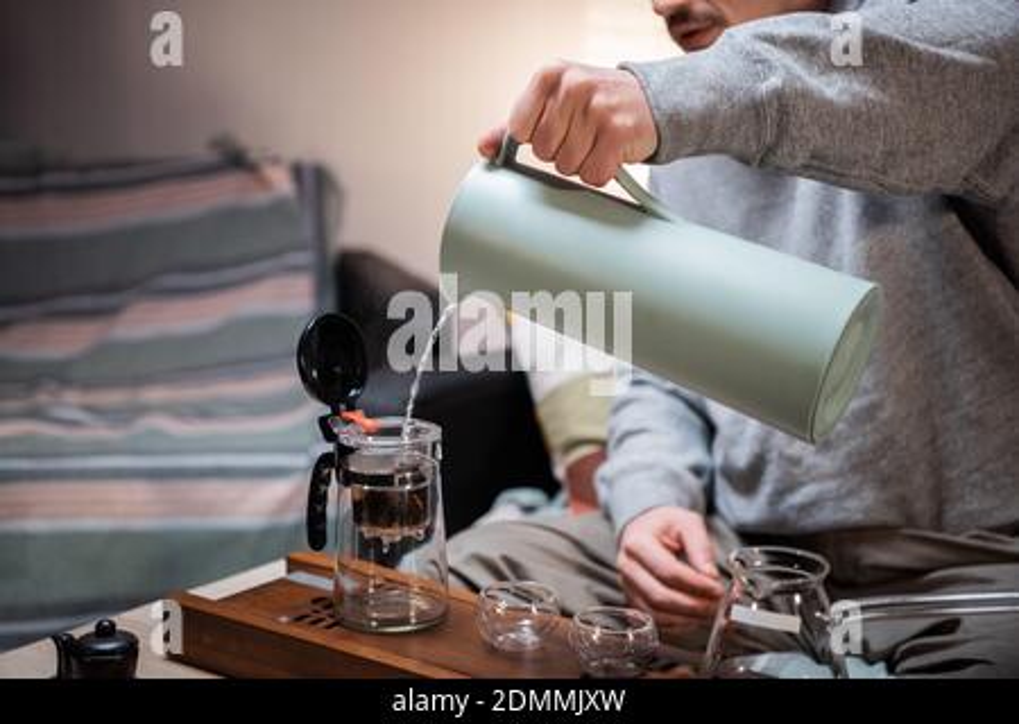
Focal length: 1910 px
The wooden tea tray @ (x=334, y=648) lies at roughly 1.25 meters from the camera.
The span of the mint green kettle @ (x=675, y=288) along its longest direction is 0.27 meters.
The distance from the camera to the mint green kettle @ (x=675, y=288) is 1.17 meters.
